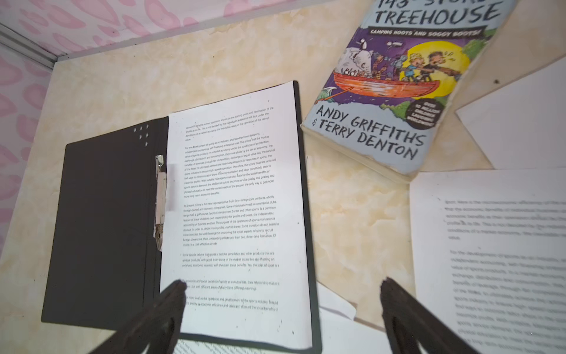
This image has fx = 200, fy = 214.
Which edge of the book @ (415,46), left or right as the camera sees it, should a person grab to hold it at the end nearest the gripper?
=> Left
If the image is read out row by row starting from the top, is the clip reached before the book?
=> No
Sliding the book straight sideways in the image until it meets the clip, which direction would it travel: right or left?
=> Left
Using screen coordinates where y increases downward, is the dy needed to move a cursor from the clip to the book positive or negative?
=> Negative
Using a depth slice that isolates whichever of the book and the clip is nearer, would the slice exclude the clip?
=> Yes
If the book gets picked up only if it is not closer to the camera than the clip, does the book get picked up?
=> No
